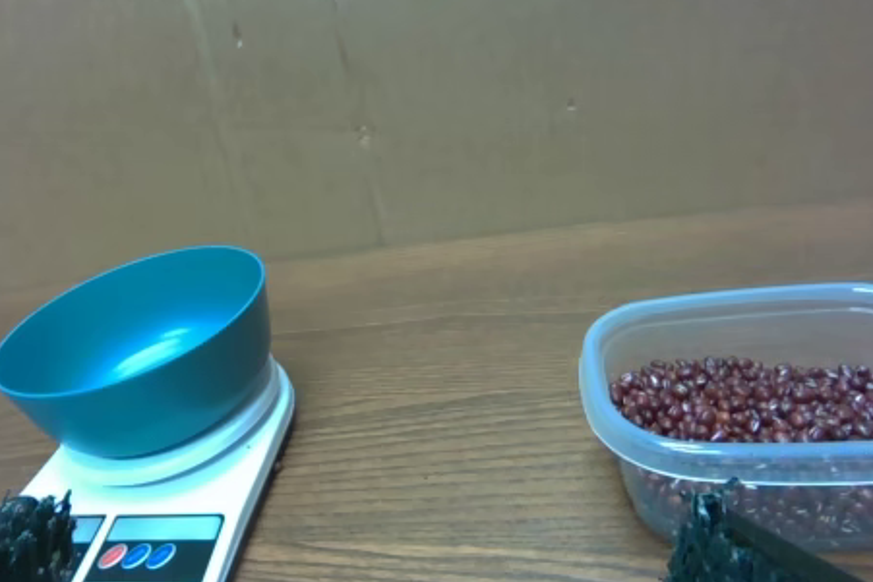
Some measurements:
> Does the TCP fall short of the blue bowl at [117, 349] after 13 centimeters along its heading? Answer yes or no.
yes
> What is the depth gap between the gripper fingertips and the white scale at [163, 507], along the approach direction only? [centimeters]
18.9 centimeters
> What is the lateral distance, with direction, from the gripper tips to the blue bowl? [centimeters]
left by 18.5 centimeters
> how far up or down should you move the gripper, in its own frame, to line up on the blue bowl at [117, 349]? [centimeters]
down by 14.3 centimeters
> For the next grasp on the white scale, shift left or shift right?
left
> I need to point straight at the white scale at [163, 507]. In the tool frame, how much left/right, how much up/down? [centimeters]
left by 11.7 centimeters and down by 17.2 centimeters
